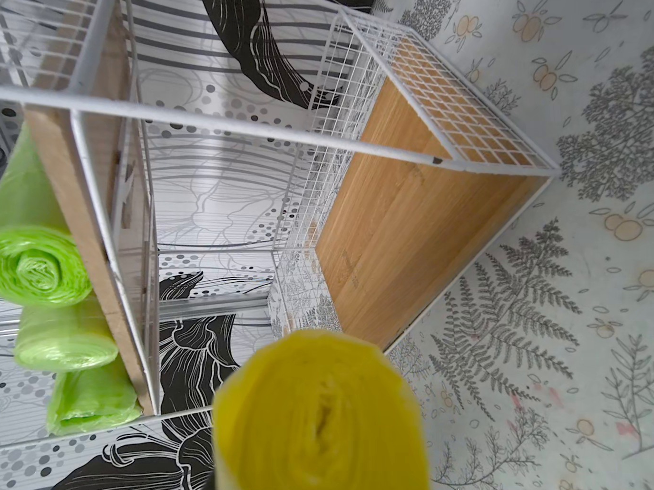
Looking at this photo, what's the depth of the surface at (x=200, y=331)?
0.763 metres

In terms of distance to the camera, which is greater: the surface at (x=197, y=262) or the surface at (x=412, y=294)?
the surface at (x=197, y=262)

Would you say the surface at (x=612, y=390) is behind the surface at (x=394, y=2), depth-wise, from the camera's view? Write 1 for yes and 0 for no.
0

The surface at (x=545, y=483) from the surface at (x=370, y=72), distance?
0.377 metres

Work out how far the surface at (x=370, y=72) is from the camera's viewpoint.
0.372 metres

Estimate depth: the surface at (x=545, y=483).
0.210 metres

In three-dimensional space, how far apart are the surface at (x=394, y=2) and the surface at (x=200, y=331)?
0.714 metres

